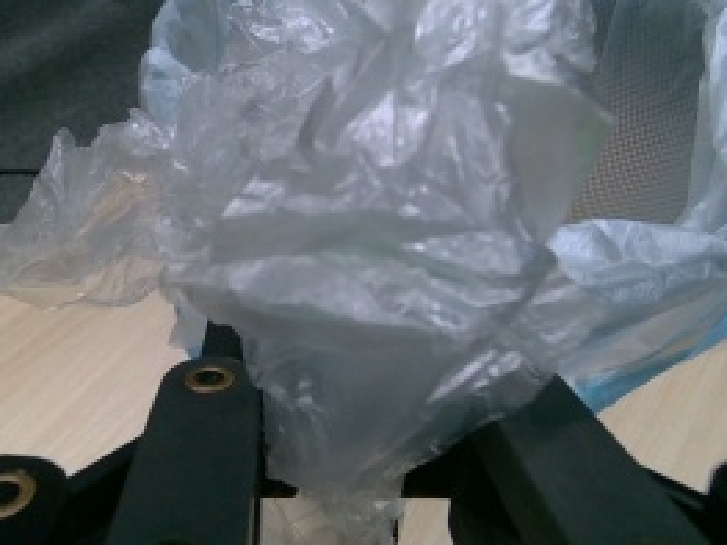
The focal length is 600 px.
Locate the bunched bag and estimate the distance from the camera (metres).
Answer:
(341, 203), 0.075 metres

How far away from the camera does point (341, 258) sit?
75mm

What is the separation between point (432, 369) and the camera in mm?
71

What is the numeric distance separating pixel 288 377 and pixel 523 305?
30 millimetres

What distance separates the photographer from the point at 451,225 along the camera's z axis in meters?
0.07

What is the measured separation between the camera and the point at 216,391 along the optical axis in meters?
0.07

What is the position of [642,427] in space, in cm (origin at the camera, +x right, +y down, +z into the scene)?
(18.9, 10.6, 44.6)

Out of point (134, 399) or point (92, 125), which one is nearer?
point (134, 399)

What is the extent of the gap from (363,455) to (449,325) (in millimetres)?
20

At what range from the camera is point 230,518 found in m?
0.05

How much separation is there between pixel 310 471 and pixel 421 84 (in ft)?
0.17

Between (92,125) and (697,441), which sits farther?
(92,125)

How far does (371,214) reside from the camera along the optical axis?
0.244ft

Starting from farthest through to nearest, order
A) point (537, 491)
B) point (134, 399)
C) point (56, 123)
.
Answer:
point (56, 123), point (134, 399), point (537, 491)

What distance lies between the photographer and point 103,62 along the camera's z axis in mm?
1575

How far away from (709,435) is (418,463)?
44.3cm

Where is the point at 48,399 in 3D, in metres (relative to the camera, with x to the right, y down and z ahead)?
(-0.226, 0.092, 0.405)

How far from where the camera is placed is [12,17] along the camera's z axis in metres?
1.64
